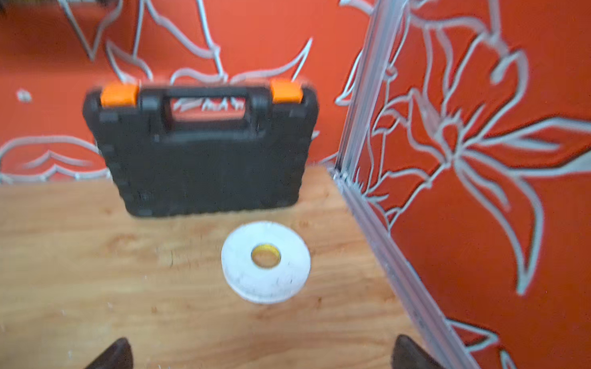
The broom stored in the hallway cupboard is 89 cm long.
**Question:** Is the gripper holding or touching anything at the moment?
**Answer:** No, the gripper doesn't appear to be holding or touching anything.

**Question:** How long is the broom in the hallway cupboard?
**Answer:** The broom in the hallway cupboard is 89 cm long.

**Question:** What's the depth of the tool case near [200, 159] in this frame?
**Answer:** 0.338 meters

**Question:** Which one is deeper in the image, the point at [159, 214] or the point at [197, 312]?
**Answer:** the point at [159, 214]

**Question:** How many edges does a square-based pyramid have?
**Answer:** A square-based pyramid has eight edges.

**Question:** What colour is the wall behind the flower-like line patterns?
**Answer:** The wall is a bright orange-red.

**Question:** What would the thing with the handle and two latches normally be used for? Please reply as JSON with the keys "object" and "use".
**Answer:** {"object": "hard carrying case", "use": "storing and carrying tools or equipment"}

